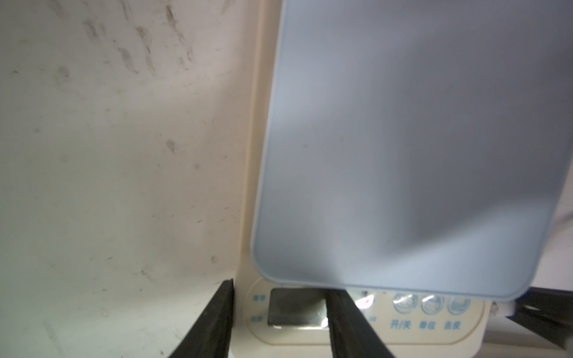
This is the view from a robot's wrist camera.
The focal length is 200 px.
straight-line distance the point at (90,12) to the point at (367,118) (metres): 0.114
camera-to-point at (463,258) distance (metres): 0.085
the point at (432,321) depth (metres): 0.095
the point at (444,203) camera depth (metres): 0.079
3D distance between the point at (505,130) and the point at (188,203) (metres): 0.135
